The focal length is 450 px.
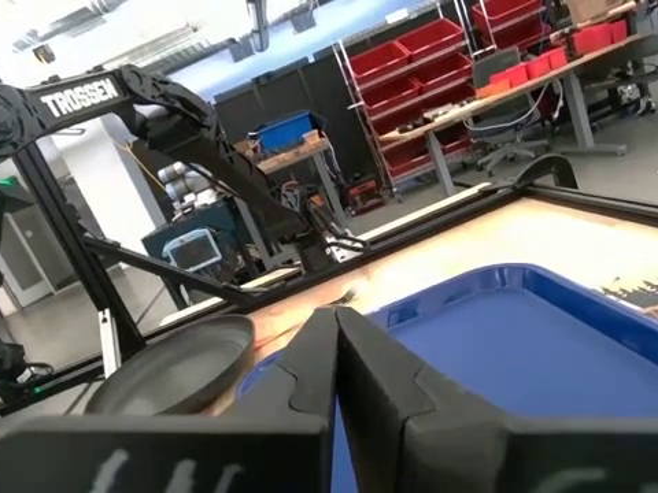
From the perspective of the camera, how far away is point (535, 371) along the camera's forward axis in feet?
1.22

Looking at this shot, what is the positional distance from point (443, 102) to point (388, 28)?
2.855 ft

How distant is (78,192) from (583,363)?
15.832ft

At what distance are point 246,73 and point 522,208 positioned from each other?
4.43 metres

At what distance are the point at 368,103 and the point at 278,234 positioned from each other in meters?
3.42

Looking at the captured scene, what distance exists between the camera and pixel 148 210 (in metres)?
4.38

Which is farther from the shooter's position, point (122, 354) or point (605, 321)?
point (122, 354)

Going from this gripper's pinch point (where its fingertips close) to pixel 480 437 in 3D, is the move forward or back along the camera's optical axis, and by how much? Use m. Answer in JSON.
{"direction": "back", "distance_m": 0.068}

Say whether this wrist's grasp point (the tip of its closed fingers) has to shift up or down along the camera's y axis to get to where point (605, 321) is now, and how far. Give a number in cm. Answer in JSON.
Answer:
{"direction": "down", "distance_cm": 4.2}

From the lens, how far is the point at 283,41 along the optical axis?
14.885 ft

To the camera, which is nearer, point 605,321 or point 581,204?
point 605,321

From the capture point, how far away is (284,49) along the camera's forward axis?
4.55 m

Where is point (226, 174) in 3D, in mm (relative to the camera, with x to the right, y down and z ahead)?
(-142, -99, 601)

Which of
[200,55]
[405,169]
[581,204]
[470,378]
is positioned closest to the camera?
[470,378]

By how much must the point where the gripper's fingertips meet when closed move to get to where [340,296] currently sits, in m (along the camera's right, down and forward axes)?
(0.015, 0.055, 0.546)

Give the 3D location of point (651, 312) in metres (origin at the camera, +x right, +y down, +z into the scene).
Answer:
(0.257, 0.053, 0.376)

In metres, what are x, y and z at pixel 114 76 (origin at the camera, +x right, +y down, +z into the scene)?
(-0.222, -0.177, 0.437)

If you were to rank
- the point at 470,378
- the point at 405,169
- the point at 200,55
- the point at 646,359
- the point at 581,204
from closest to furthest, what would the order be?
1. the point at 646,359
2. the point at 470,378
3. the point at 581,204
4. the point at 405,169
5. the point at 200,55

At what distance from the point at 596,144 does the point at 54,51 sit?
14.514 ft

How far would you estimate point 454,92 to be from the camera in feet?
12.54

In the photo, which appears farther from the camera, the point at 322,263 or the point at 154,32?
the point at 154,32

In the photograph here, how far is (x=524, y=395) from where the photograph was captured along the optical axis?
352 mm

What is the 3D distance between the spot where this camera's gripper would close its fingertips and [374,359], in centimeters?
3.4

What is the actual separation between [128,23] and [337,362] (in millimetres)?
4616

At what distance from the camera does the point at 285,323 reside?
64.1cm

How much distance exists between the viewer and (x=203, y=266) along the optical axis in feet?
8.28

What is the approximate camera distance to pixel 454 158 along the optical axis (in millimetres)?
3966
